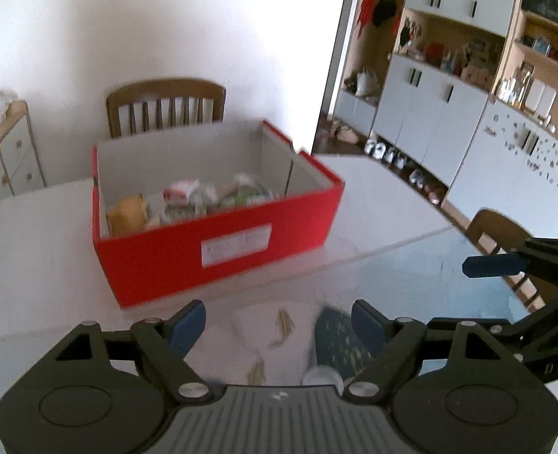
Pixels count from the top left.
<question>Would you say the spot at (295, 269) or the spot at (426, 404) is farther from the camera?</question>
<answer>spot at (295, 269)</answer>
<question>Depth estimate for the spot at (115, 328), please. Give it in mm. Just the number.</question>
<answer>262</answer>
<question>Give me the depth of the spot at (83, 106). Give it in mm. Just the number.</question>
<answer>828</answer>
<question>the depth at the spot at (93, 139)? Give it in mm. Just the number.</question>
<answer>930</answer>
<question>What's the front-to-back distance from the spot at (254, 73) to the spot at (409, 149), relative to the camera? Give it in mm. Just the number.</question>
<answer>1164</answer>
